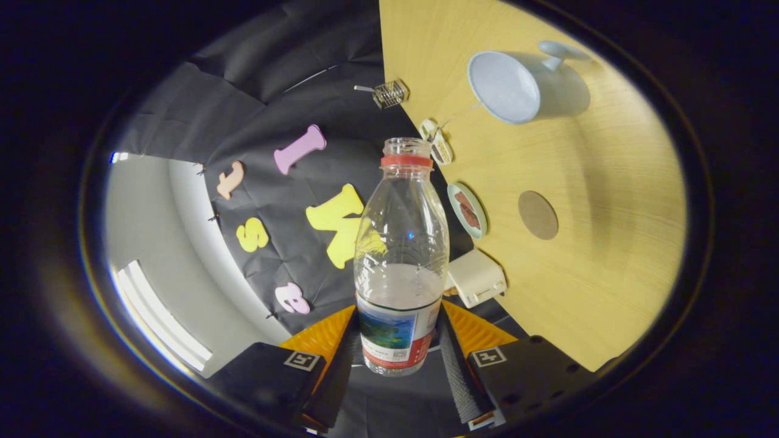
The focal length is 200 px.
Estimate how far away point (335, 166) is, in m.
0.84
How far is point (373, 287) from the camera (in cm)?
10.8
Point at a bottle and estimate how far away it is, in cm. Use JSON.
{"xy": [401, 247], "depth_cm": 10.3}
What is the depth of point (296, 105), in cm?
78.3
